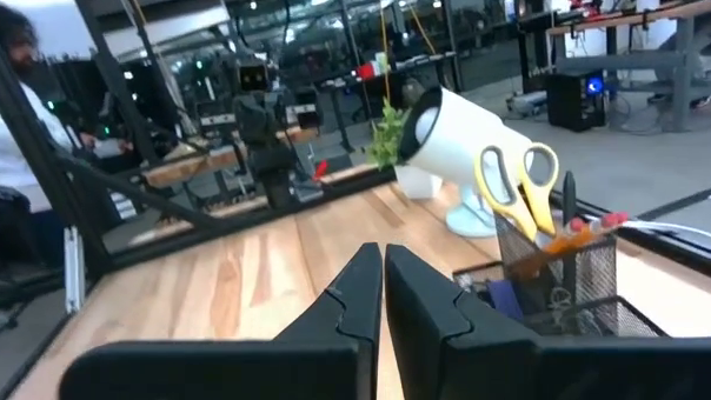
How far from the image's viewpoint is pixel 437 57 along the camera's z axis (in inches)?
179.38

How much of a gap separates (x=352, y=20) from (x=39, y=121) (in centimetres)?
435.5

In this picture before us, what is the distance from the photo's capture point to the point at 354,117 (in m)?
5.002

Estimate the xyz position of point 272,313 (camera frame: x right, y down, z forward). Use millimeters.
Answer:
(-102, 140, 471)

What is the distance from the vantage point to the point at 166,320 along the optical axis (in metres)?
0.513

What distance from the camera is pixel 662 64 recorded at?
273.4 centimetres

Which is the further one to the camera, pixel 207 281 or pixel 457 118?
pixel 207 281

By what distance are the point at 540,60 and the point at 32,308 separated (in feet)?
16.252

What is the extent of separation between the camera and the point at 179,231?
78.3cm

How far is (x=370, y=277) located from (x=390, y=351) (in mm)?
311

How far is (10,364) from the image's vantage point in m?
0.507

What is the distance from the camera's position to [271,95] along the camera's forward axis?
0.576m

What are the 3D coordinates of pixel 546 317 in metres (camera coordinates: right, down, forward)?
(0.145, 0.089, 0.290)

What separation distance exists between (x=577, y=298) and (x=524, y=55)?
16.113 ft

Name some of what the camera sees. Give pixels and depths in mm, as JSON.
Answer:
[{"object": "black pen", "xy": [566, 199], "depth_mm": 324}]

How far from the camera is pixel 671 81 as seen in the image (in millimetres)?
2928

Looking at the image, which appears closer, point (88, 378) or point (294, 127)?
point (88, 378)

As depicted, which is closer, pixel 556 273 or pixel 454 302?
pixel 454 302
